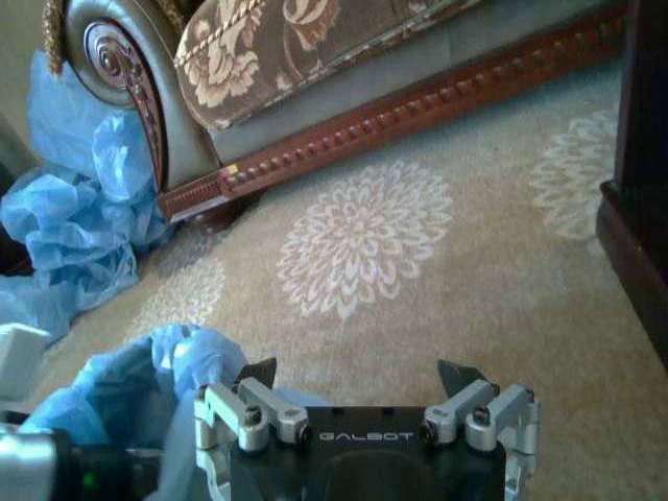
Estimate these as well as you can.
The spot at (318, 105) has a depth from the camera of 88 cm.
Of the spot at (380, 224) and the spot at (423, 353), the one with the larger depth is the spot at (380, 224).
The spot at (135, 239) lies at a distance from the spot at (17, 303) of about 37 cm.
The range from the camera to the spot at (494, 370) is 49 cm.
